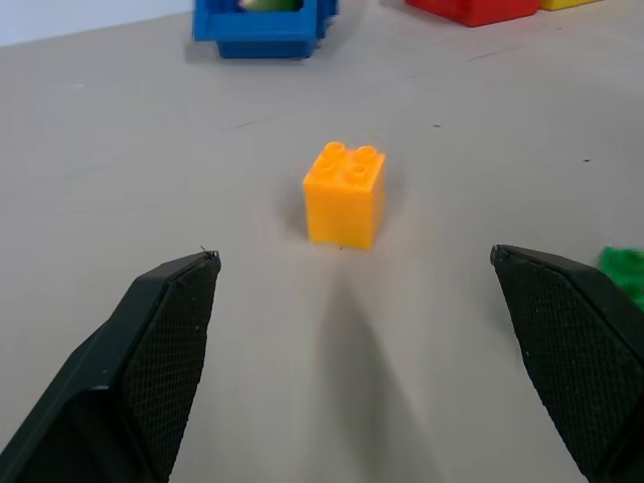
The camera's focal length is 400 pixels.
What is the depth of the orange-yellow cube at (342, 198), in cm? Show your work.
Real size ≈ 4.4 cm
Edge pixels: (337, 244), (349, 150)
Apparent size = √((349 - 337)² + (244 - 150)²) = 95 px
Distance = focal length × real size / apparent size = 400 × 4.4 / 95 = 18.5 cm
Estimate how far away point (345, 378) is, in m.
0.14
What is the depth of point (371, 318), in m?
0.16
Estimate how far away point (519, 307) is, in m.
0.09
